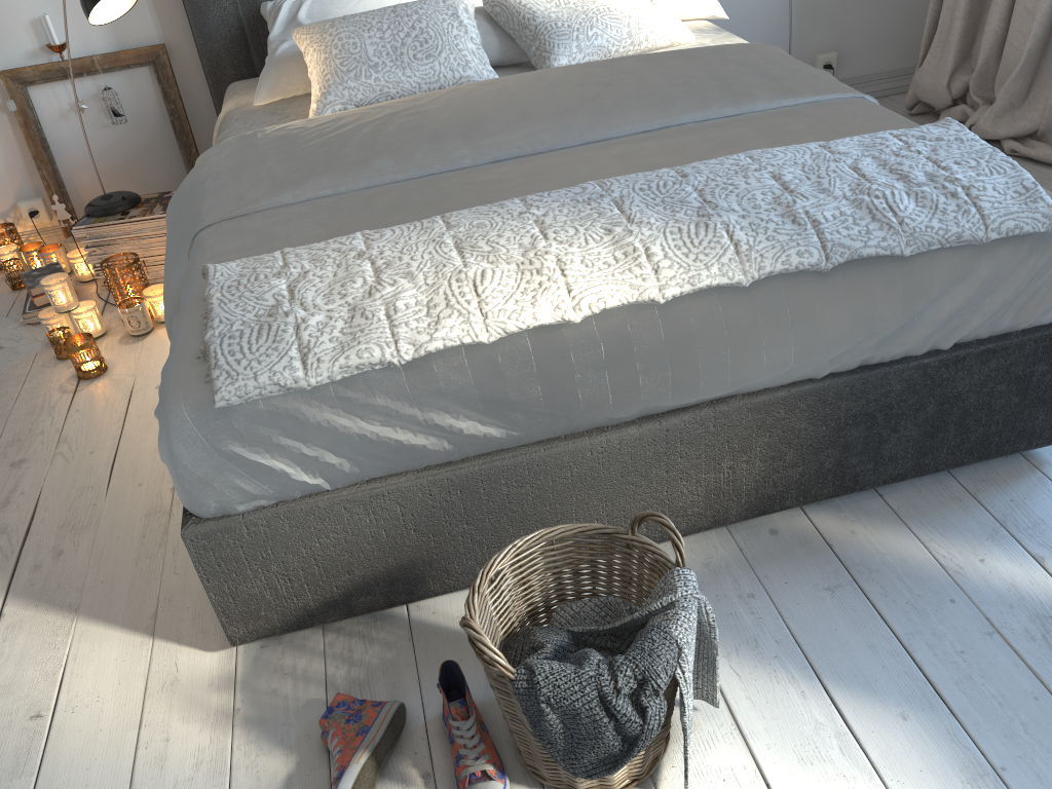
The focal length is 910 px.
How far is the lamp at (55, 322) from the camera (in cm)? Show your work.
Edge pixels: (38, 313), (77, 331)
Actual size ≈ 12.8 cm
Apparent size = √((77 - 38)² + (331 - 313)²) = 43 px
Depth = focal length · actual size / apparent size = 910 · 12.8 / 43 = 270.9 cm
